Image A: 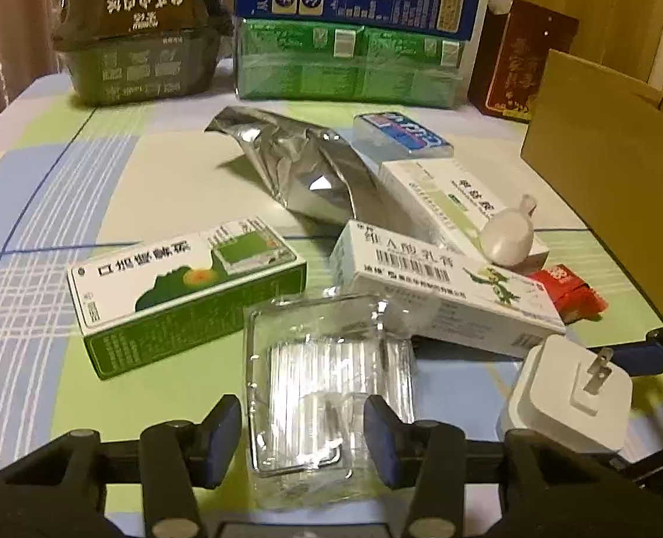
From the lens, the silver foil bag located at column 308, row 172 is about 25.4 cm away.
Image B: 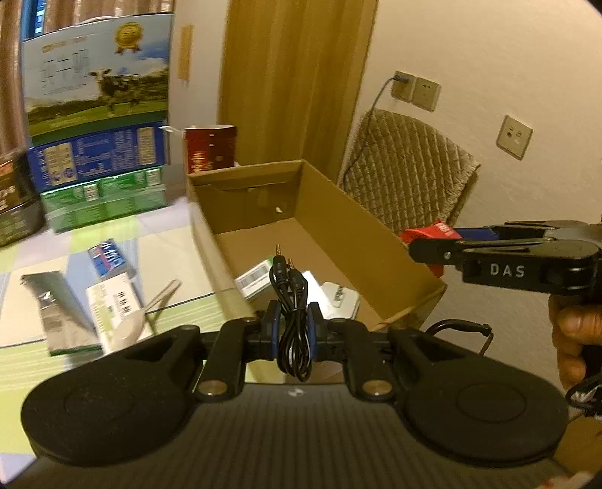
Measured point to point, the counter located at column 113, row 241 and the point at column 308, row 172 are 36.1 cm apart.
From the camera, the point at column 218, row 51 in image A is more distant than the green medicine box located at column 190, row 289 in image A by 25.2 cm.
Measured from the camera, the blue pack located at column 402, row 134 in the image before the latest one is 36.0 cm away.
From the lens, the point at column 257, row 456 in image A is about 13.8 cm away.
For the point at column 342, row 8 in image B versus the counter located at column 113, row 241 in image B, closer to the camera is the counter located at column 113, row 241 in image B.
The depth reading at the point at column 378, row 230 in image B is 37.1 cm.
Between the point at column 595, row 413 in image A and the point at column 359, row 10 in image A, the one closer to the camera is the point at column 595, row 413 in image A.
